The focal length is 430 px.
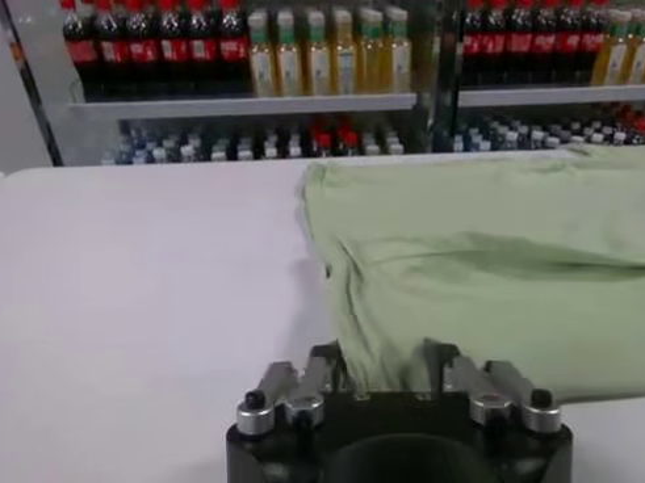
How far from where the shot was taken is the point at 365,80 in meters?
1.177

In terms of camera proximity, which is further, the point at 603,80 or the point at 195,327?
the point at 603,80

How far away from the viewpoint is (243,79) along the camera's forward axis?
116.7cm

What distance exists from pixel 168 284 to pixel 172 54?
979 millimetres

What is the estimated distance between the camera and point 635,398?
0.700ft

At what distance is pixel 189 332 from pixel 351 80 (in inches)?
40.61

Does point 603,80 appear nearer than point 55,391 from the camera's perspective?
No

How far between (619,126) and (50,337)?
159.4 centimetres

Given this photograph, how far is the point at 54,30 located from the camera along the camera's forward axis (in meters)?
1.133

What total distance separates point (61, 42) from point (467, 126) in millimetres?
1162

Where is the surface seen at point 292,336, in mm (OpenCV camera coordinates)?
(-18, 57, 262)

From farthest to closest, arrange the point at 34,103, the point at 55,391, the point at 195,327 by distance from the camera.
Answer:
1. the point at 34,103
2. the point at 195,327
3. the point at 55,391

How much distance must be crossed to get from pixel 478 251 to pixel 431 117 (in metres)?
0.868

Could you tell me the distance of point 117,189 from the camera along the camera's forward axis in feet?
1.495

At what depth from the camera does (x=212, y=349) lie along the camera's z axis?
0.255 m

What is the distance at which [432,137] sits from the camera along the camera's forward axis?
3.752 feet

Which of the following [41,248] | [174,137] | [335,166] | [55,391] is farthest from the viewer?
[174,137]

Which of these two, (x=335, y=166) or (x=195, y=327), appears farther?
(x=335, y=166)

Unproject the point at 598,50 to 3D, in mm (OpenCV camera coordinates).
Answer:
(782, -542, 1168)

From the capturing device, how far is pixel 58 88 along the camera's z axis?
112.7cm

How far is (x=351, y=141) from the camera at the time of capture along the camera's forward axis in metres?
1.239

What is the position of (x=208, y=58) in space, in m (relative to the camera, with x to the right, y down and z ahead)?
(-0.286, -0.462, 1.124)

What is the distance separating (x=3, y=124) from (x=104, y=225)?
1.763 meters
